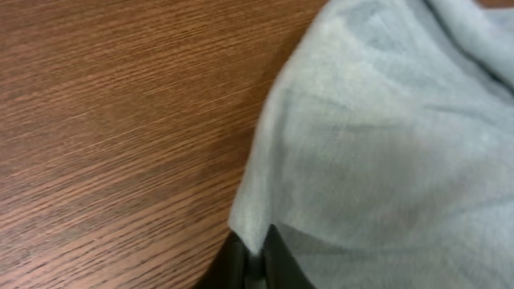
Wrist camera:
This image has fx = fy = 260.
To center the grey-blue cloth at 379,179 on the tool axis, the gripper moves 5.4 cm to the right and 0.9 cm up.
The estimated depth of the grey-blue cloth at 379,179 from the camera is 11.4 cm.
